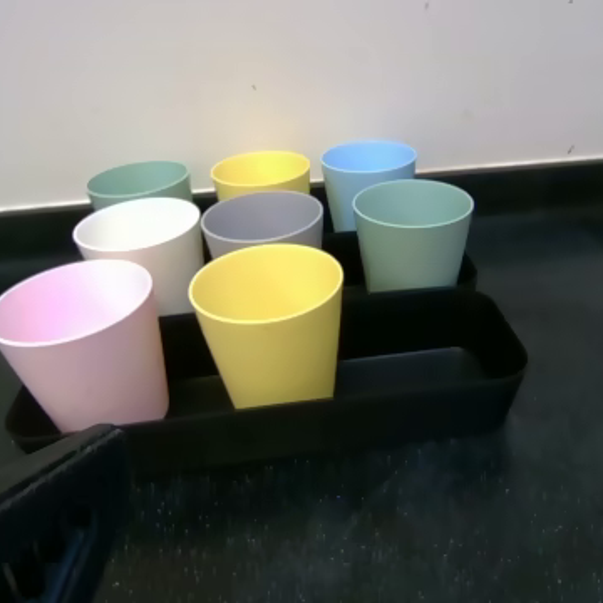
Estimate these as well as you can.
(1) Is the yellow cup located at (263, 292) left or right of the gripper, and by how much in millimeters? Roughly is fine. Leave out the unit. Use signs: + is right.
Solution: -66
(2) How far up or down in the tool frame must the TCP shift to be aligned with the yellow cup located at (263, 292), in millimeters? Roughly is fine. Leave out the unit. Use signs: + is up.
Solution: -56
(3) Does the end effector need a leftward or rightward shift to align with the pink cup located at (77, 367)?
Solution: left
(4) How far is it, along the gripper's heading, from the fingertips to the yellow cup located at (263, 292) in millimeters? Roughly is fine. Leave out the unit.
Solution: 199
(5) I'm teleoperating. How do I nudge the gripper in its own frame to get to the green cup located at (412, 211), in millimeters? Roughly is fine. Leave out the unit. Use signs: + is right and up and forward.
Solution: +18, -37, +293
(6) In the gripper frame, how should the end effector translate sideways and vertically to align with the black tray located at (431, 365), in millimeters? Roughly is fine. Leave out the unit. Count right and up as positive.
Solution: +31, -110
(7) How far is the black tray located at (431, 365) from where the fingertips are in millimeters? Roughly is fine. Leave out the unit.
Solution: 243
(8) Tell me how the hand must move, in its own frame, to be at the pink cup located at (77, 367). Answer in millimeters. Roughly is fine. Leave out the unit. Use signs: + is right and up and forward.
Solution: -132, -58, +122
